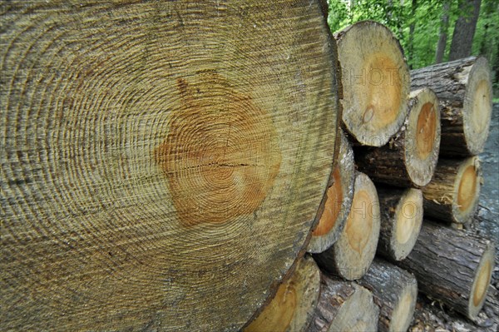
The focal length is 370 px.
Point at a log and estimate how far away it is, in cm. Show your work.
Location: (373, 82)
Edge pixels: (368, 21), (377, 146)
Size in pixels = √((377 − 368)² + (146 − 21)²) = 125 px
Physical size ≈ 35.0 cm
Distance = focal length × physical size / size in pixels = 370 × 35.0 / 125 = 103.6 cm
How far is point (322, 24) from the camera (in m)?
0.64
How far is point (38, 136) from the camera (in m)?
0.51
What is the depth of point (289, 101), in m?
0.66
